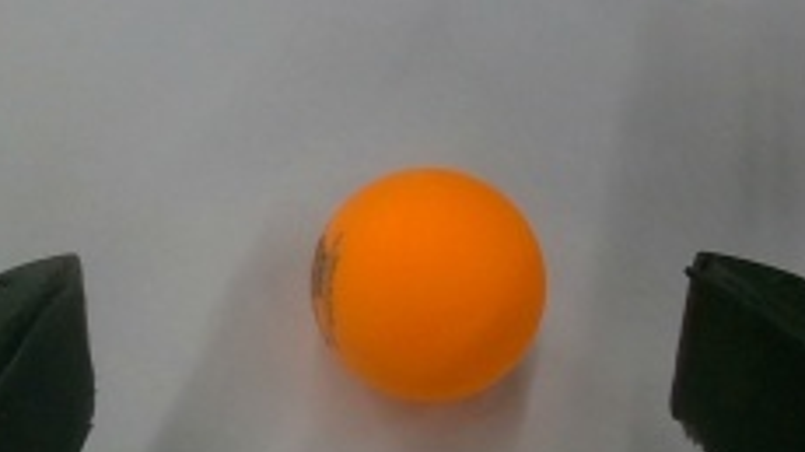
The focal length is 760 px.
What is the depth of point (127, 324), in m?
0.14
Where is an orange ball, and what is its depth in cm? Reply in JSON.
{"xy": [432, 271], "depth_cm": 11.3}
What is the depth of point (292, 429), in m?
0.13
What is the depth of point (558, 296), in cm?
16.0
